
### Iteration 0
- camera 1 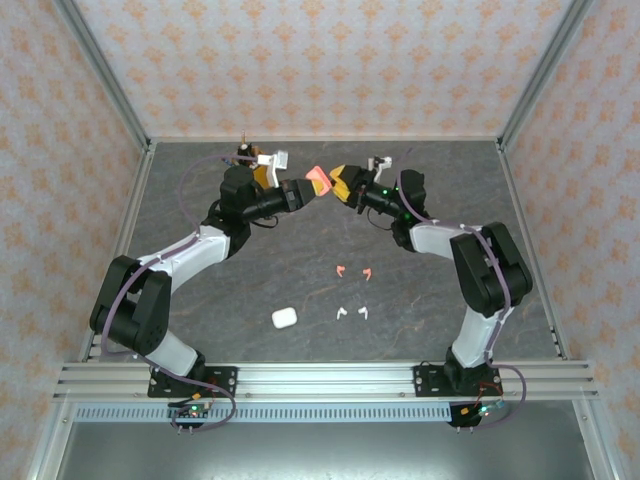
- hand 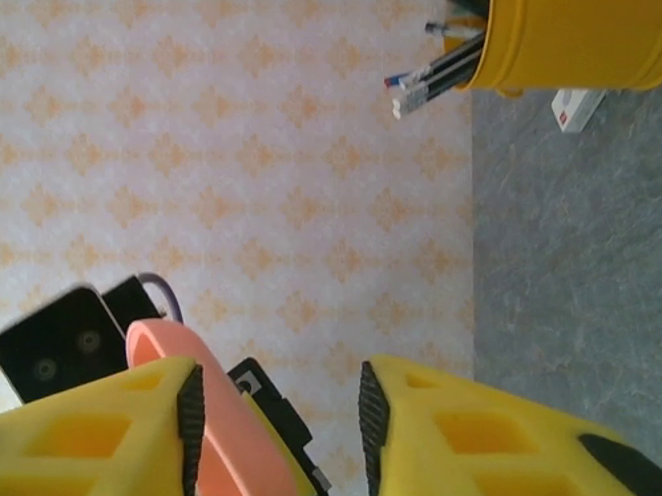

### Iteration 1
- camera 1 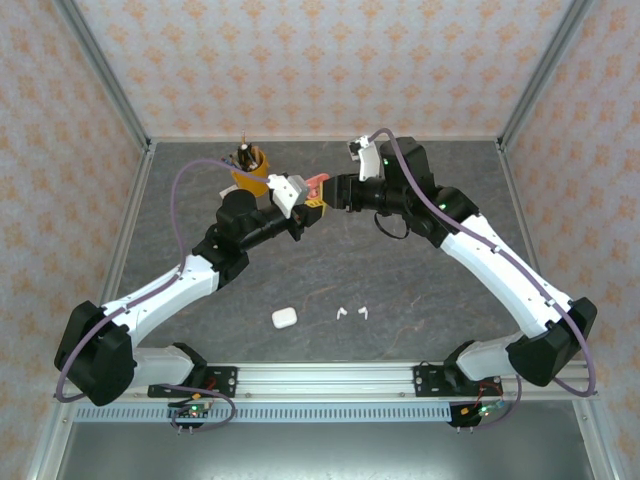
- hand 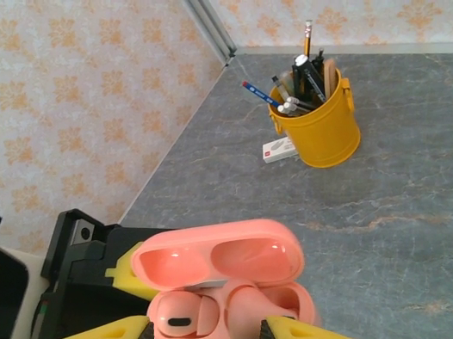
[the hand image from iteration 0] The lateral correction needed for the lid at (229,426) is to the left.
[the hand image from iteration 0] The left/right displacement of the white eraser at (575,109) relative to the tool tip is eight inches right.
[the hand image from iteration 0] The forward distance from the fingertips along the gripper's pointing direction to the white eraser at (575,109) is twelve inches.
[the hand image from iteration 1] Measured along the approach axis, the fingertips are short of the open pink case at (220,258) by one inch.
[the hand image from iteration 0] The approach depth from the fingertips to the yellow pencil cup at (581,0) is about nine inches.
